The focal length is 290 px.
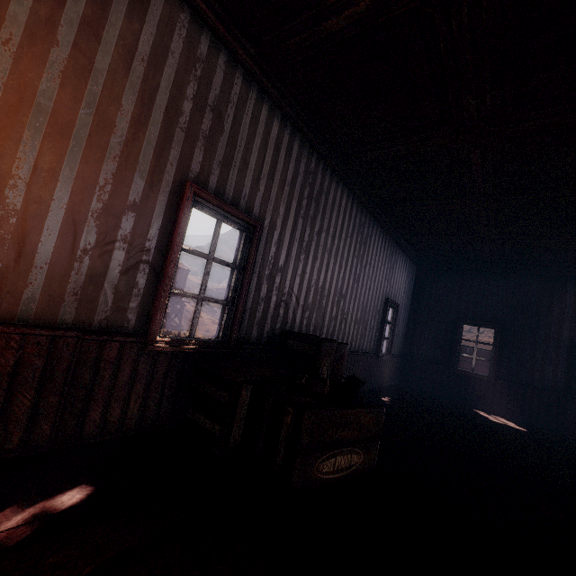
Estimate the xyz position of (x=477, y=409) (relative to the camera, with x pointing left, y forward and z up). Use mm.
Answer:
(-4864, 7395, -3108)

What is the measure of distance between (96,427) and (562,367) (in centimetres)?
949

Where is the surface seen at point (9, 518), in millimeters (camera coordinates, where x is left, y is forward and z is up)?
(1393, 1440, -1155)

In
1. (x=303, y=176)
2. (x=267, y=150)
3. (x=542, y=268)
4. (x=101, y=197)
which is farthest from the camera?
(x=542, y=268)

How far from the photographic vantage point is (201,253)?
292 centimetres

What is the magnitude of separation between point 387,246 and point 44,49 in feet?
21.8

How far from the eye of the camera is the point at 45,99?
6.09 feet

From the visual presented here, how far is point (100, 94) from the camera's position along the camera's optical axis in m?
2.09

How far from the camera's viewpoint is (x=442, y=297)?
348 inches

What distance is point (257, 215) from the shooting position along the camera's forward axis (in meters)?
3.47

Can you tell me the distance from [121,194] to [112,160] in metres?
0.25

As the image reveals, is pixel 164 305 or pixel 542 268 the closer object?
pixel 164 305

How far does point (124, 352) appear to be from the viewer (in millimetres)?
2373

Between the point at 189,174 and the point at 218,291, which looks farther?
the point at 218,291

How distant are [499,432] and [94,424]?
641cm

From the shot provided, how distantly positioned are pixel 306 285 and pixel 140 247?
2.57m

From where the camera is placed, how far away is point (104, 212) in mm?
2189

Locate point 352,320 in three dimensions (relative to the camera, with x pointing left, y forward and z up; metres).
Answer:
(-1.33, 5.94, -0.68)

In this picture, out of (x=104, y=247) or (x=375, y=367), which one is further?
(x=375, y=367)

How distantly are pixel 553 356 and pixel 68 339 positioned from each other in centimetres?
969

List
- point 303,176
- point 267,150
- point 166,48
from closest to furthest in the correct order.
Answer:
point 166,48
point 267,150
point 303,176

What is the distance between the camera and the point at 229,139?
302 cm

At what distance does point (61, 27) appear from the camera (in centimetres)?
188
